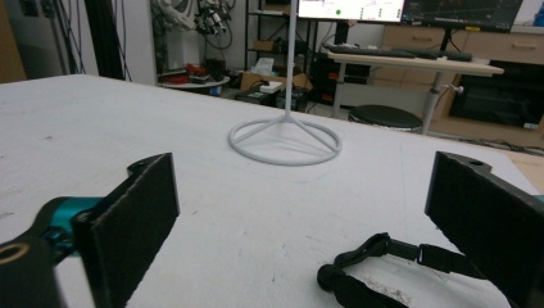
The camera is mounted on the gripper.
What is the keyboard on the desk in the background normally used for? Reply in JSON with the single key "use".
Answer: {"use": "typing text and commands into a computer"}
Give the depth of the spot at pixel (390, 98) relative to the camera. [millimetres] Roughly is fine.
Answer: 1655 mm
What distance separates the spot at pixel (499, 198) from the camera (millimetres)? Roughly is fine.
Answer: 69 mm
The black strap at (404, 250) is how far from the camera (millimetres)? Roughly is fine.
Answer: 173 mm
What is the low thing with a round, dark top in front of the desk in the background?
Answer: It is a stool with a round, dark seat.
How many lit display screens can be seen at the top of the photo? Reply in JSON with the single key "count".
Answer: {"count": 2}
